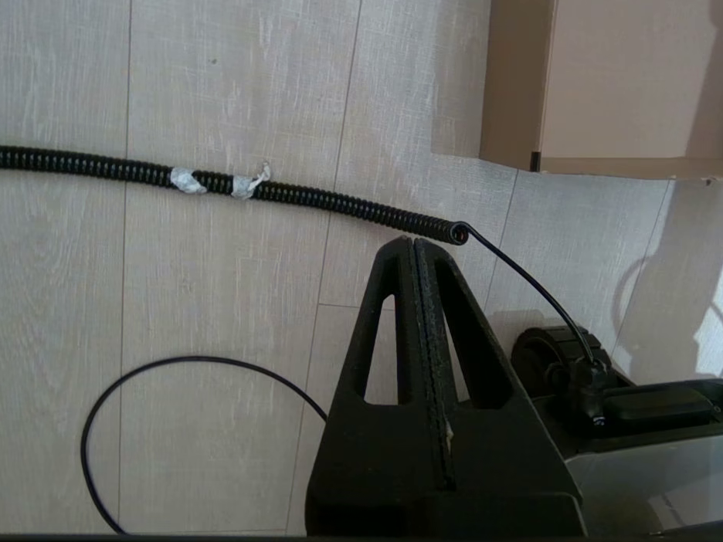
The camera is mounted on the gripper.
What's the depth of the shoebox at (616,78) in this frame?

54.6 cm

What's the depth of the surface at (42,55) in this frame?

44.3 cm

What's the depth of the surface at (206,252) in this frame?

52.8 cm

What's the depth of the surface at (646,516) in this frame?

40.7 cm

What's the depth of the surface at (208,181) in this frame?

48.6 cm

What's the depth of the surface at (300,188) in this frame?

50.9 cm

